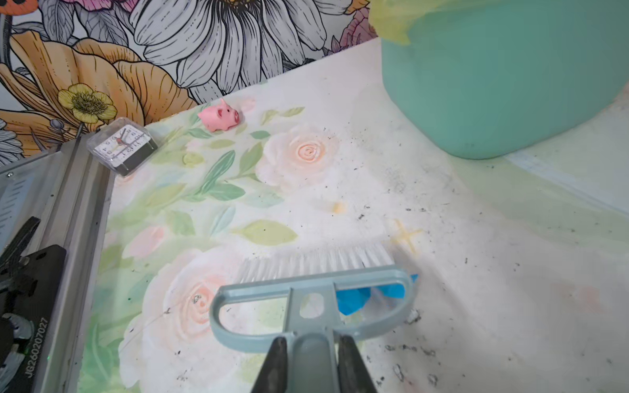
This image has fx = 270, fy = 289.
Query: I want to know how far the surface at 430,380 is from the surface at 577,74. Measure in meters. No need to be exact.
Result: About 0.22 m, straight-line.
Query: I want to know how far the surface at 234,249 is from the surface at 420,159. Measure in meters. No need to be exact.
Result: About 0.20 m, straight-line.
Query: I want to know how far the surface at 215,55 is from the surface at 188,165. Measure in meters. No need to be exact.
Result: About 0.18 m, straight-line.
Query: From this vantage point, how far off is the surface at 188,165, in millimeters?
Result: Around 326 mm.
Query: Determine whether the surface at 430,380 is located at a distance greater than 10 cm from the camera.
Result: Yep.
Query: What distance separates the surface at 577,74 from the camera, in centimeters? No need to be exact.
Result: The surface at 577,74 sits about 19 cm away.
